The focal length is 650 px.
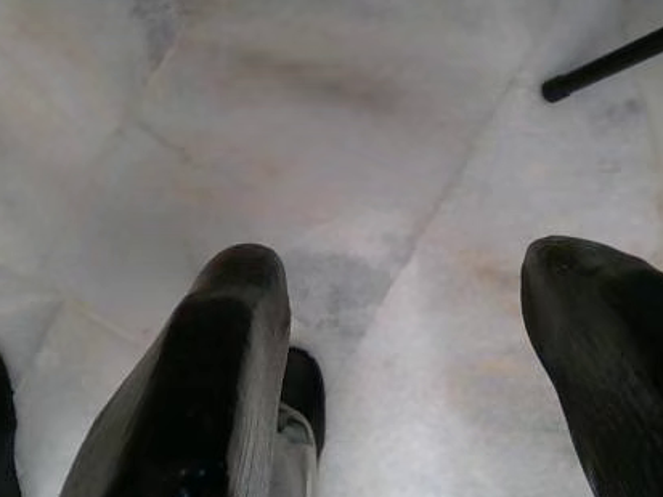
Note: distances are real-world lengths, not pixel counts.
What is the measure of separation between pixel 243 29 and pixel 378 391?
400mm

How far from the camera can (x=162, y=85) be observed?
0.669 metres

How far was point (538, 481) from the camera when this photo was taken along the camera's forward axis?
0.654m

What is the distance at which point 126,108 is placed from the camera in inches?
26.29

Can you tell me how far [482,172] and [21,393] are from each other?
0.514 m

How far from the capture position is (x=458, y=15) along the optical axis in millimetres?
677

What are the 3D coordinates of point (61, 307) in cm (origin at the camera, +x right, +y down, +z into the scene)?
(-27.0, 5.8, 65.4)

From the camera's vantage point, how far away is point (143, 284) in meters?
0.655

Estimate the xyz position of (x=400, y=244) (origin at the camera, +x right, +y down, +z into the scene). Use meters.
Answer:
(0.070, -0.005, 0.662)

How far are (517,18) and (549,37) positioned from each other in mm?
40

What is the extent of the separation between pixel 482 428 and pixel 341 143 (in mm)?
322

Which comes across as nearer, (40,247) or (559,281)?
(559,281)

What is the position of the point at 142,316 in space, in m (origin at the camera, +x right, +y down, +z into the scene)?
(-0.189, 0.067, 0.654)

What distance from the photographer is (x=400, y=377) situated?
0.654m

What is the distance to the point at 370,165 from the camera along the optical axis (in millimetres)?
666

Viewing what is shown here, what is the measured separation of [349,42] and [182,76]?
0.586 feet

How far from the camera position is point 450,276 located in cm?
66.1

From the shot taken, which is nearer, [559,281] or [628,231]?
[559,281]

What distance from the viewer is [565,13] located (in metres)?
0.680

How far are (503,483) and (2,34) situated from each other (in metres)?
0.693
